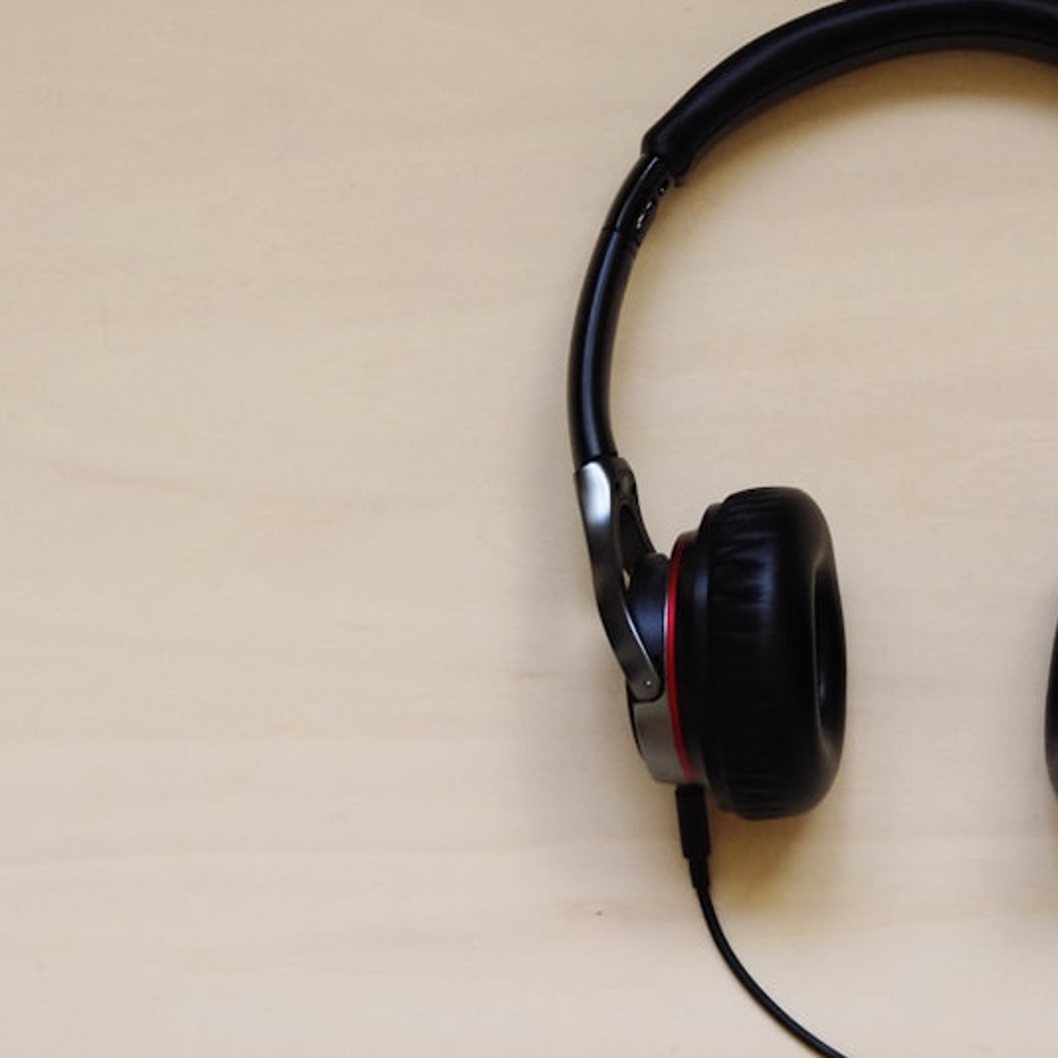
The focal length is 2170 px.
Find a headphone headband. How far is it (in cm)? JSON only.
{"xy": [967, 30], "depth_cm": 50.4}
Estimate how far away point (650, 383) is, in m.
0.53
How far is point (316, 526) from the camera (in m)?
0.53
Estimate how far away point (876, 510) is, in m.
0.52
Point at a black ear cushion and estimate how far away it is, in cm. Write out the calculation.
Pixel: (761, 652)
Edges: (757, 490), (765, 815)
Apparent size = sqrt((765 - 757)^2 + (815 - 490)^2) = 325 px
True size: about 6.9 cm
Depth = focal length * true size / apparent size = 2170 * 6.9 / 325 = 46.1 cm
